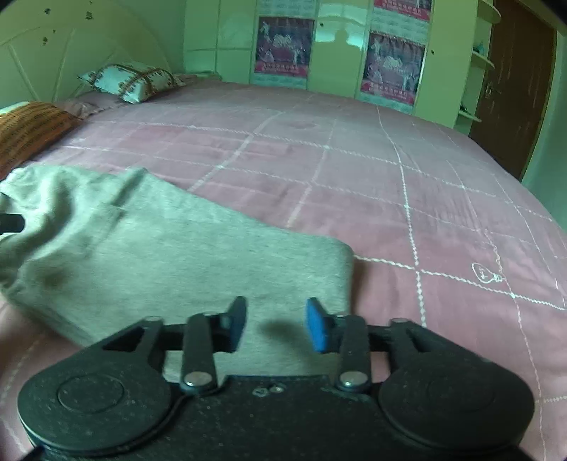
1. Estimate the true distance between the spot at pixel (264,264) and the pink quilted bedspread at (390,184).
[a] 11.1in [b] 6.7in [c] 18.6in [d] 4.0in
a
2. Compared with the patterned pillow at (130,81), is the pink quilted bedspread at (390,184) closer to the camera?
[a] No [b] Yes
b
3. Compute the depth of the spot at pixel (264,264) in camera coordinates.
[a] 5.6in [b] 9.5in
b
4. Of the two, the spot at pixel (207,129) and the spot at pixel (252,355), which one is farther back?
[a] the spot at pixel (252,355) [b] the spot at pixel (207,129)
b
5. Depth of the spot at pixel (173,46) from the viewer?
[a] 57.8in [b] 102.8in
a
